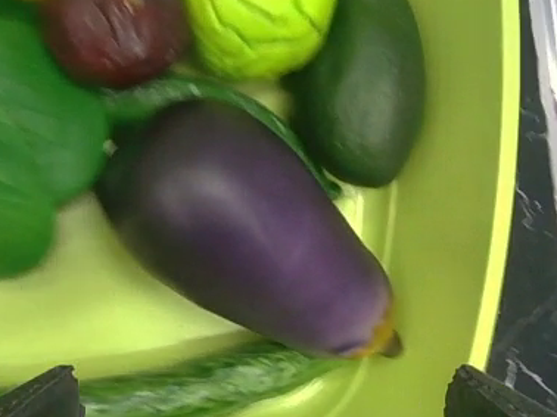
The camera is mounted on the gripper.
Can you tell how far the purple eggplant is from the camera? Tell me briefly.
Depth: 8.8 inches.
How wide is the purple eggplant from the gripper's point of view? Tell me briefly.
Somewhere near 2.5 inches.
